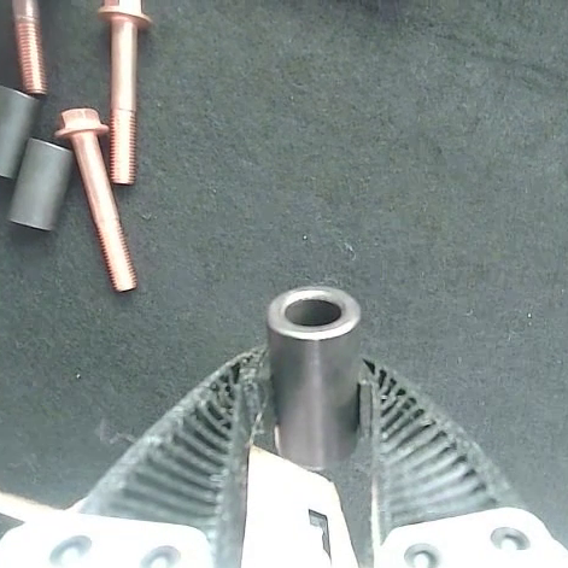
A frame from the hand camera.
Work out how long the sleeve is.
About 1.6 inches
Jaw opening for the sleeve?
About 0.7 inches
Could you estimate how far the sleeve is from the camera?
About 4.4 inches
